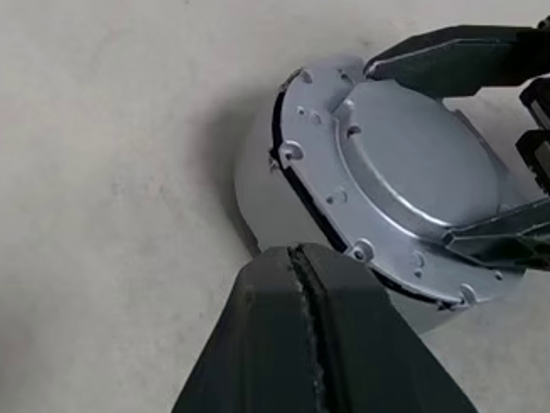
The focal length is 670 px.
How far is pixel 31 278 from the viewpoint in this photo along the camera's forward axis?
17.5cm

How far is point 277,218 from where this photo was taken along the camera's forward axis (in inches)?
7.72

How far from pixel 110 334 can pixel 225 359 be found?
11.8cm

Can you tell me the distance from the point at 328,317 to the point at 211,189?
0.502ft

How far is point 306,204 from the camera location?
0.610 ft

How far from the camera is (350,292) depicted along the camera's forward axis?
0.253ft

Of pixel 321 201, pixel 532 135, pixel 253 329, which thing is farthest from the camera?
pixel 532 135

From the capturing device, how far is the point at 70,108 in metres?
0.212

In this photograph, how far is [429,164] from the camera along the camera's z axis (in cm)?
20.4

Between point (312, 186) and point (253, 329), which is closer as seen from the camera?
point (253, 329)

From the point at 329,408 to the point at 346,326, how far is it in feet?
0.034

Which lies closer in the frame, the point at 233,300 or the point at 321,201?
the point at 233,300

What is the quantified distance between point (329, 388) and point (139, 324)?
12.5cm

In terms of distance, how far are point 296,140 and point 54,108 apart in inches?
3.13

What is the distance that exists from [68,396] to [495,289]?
0.121 meters

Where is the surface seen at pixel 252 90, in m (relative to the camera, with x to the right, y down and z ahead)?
(-0.009, -0.045, 0.258)

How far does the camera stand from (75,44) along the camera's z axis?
0.229 meters

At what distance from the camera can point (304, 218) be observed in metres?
0.188

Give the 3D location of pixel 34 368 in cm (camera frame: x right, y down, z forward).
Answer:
(-6.0, 4.1, 16.2)

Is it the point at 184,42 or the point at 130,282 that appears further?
the point at 184,42

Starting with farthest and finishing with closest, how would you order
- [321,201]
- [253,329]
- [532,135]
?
1. [532,135]
2. [321,201]
3. [253,329]

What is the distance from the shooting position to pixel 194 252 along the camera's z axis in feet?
0.675

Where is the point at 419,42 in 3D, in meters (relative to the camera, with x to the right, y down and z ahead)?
(0.046, -0.053, 0.219)
